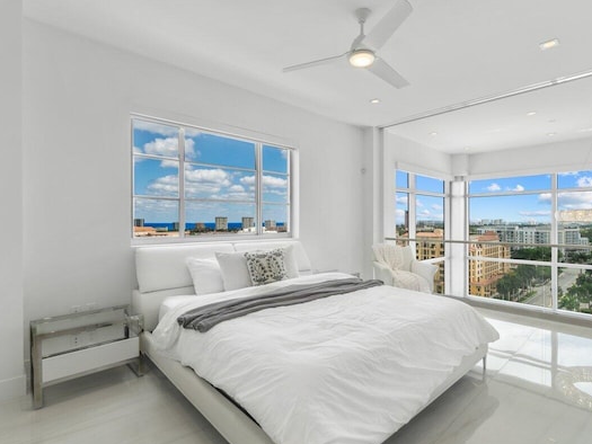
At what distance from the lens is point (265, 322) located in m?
2.06

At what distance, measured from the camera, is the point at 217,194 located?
151 inches

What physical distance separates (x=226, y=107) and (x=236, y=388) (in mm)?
3045

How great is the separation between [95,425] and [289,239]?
2750mm

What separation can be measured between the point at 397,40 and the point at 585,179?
543cm

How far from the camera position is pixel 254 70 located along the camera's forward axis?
335 cm

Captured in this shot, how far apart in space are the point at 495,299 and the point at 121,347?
4382 mm

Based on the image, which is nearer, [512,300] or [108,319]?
[108,319]

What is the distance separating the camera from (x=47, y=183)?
2739mm

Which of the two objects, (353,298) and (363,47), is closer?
(363,47)

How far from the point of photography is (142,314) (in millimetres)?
2822

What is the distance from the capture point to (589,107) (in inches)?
158

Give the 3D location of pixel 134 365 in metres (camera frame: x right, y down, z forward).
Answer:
(-1.35, 1.22, 2.85)

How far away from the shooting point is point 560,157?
579 centimetres

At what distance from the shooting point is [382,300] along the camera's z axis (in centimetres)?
252

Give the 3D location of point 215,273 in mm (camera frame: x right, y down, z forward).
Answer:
(-748, 487, 3138)

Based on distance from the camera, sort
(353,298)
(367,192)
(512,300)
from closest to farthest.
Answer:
(353,298) < (512,300) < (367,192)

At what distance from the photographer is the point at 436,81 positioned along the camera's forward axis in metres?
3.44

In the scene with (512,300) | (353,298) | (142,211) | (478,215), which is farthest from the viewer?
(478,215)

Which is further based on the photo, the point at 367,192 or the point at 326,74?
the point at 367,192

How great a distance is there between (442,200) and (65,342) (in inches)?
276

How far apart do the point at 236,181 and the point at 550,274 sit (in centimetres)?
406

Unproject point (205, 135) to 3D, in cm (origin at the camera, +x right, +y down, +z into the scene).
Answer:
(-101, -98, 375)
